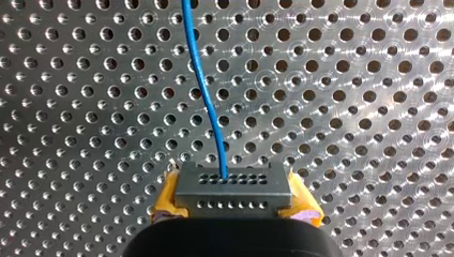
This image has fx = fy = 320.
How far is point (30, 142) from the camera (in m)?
0.258
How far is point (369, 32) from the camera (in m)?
0.208
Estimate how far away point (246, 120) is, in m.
0.239
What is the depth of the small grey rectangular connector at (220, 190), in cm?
11.6
